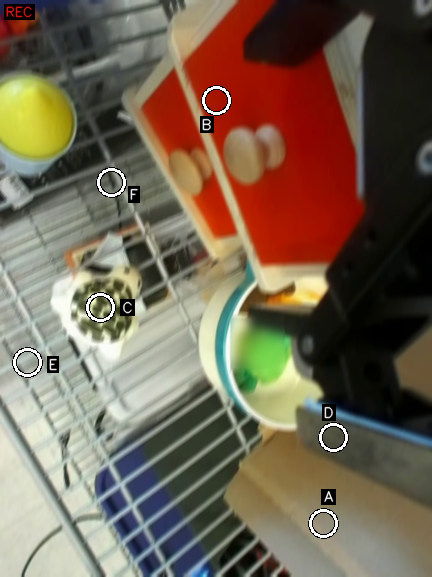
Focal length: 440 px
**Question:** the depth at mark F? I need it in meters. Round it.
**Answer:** around 1.01 metres

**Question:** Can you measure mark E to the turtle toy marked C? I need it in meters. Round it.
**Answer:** around 0.69 metres

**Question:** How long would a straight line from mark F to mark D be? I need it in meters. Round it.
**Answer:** around 0.98 metres

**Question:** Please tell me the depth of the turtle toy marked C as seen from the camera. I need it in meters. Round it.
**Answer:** around 0.30 metres

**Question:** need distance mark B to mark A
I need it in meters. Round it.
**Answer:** around 0.30 metres

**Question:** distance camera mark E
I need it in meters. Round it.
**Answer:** around 0.91 metres

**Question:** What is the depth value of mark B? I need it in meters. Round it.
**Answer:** around 0.21 metres

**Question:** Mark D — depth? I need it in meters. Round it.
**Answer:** around 0.10 metres

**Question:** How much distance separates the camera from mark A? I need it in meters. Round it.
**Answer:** around 0.33 metres

